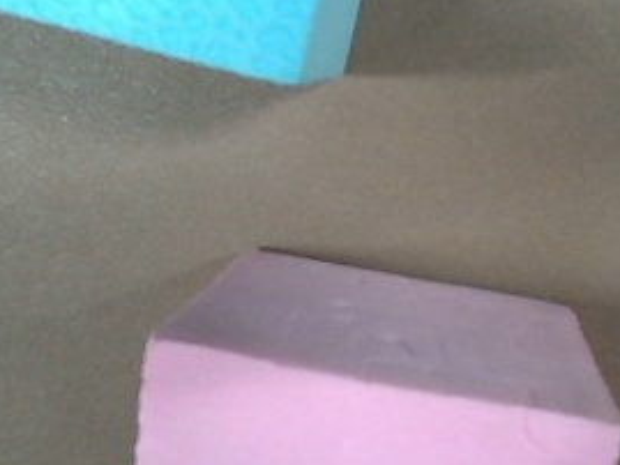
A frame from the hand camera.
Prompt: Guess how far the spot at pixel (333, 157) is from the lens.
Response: Approximately 16.9cm

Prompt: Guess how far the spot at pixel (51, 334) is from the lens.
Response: Approximately 18.4cm

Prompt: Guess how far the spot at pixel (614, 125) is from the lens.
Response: Approximately 16.1cm

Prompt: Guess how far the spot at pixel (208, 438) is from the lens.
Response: Approximately 12.0cm

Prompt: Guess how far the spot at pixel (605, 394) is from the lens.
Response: Approximately 12.4cm

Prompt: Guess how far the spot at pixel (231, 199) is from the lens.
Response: Approximately 17.4cm

